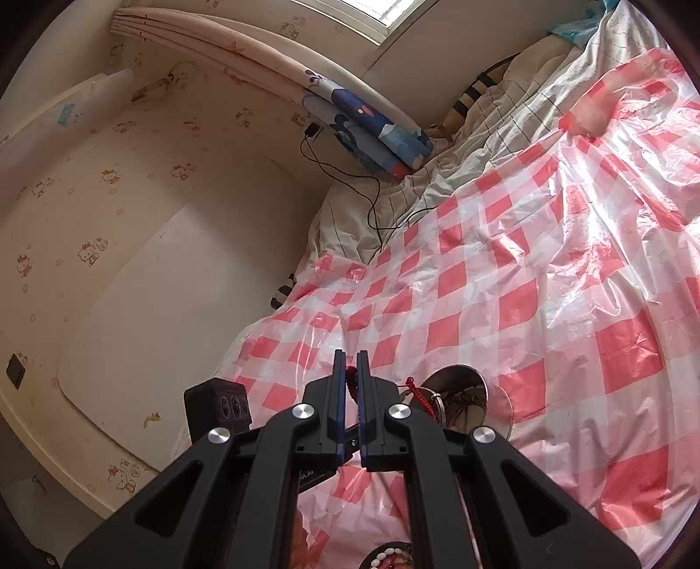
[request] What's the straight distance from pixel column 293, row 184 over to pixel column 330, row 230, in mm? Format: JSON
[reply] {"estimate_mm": 541}
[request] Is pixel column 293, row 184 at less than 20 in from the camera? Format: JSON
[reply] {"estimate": false}
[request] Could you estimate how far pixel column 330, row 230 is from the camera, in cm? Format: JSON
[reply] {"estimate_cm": 84.3}
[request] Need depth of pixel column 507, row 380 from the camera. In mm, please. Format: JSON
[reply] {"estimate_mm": 222}
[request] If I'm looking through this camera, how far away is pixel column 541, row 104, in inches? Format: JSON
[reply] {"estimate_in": 14.0}
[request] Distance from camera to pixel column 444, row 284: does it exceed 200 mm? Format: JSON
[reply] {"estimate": true}
